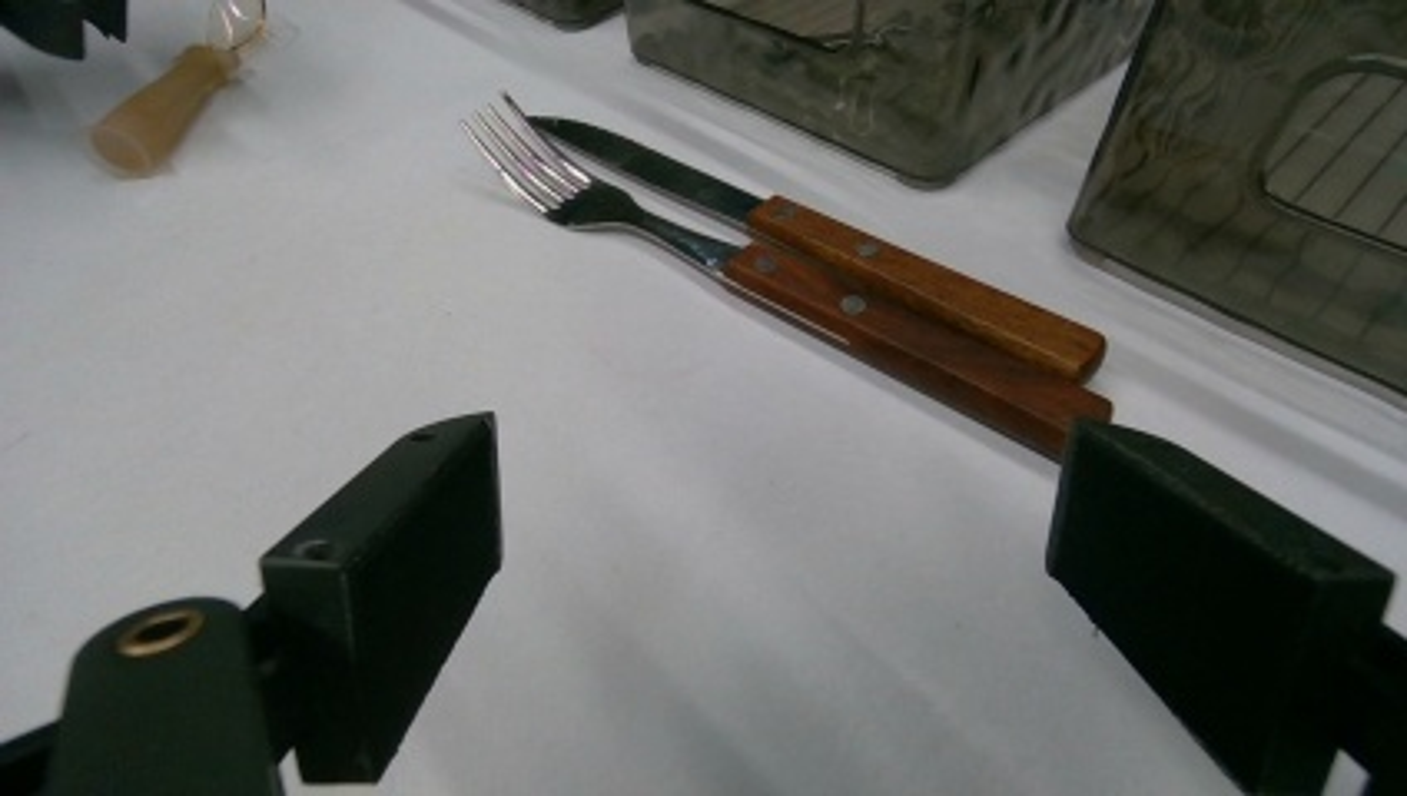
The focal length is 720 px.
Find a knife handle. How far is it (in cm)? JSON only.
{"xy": [1043, 339], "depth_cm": 16.0}
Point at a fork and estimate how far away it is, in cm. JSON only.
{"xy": [1027, 402], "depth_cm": 15.2}
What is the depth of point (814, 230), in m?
0.19
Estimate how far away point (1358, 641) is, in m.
0.06
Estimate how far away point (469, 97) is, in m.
0.28
